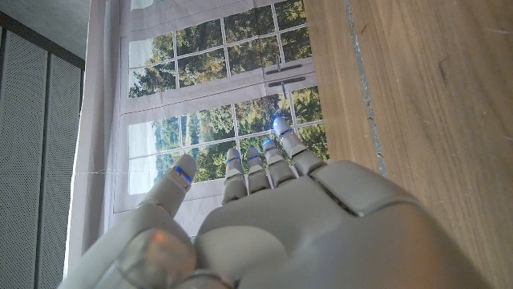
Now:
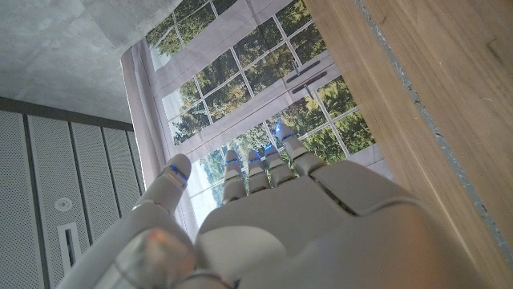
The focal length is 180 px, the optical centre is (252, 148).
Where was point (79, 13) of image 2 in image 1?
out of view
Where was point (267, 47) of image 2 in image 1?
[257, 32]
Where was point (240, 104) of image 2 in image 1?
[213, 79]
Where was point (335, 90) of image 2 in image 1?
[308, 98]
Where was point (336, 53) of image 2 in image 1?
[318, 64]
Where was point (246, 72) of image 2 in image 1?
[229, 49]
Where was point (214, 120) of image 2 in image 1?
[181, 86]
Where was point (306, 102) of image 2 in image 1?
[278, 99]
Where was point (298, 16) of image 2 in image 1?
[295, 15]
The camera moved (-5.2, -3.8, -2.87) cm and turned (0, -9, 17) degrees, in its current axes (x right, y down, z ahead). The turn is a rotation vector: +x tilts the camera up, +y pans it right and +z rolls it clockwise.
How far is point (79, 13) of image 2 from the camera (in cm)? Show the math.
In image 1: out of view, so can't triangulate
Depth ≈ 79.3 cm
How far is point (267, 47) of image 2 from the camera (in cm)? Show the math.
In image 1: (257, 32)
Lens distortion: small, but non-square pixels can throw off triangulation
Depth ≈ 68.2 cm
